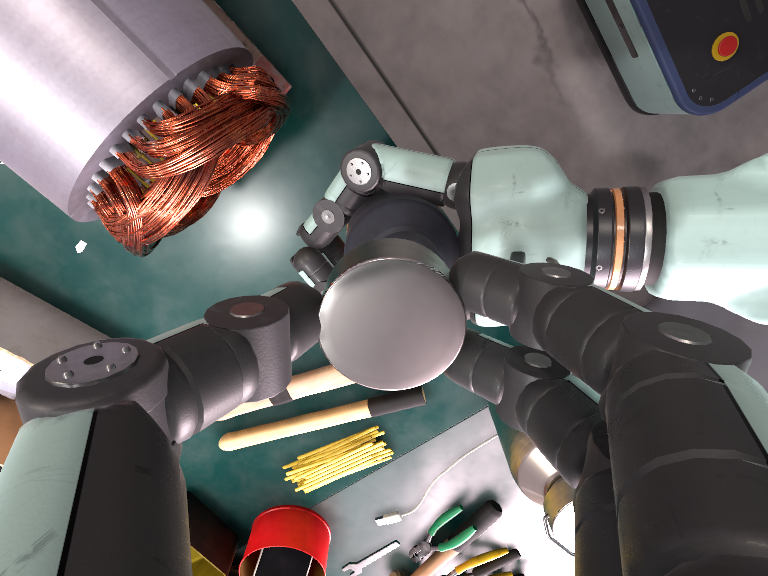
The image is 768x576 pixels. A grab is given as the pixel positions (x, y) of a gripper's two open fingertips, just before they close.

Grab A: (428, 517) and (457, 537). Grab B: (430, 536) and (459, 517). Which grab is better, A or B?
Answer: A

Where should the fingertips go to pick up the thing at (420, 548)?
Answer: [[428, 521], [479, 519]]

